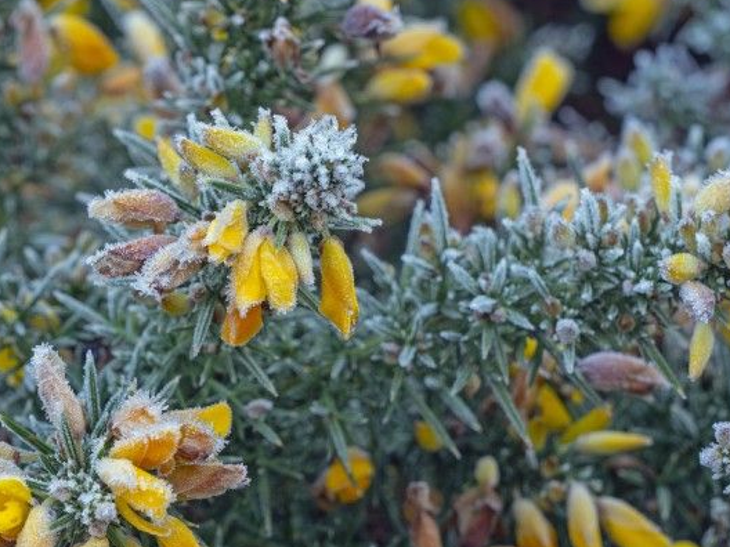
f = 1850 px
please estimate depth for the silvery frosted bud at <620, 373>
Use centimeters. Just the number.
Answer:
32.8
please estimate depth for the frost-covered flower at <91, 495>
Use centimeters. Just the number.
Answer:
27.9
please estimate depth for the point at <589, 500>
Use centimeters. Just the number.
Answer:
33.6
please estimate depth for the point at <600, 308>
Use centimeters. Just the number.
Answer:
31.0
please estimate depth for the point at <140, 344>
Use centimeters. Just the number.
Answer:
30.8
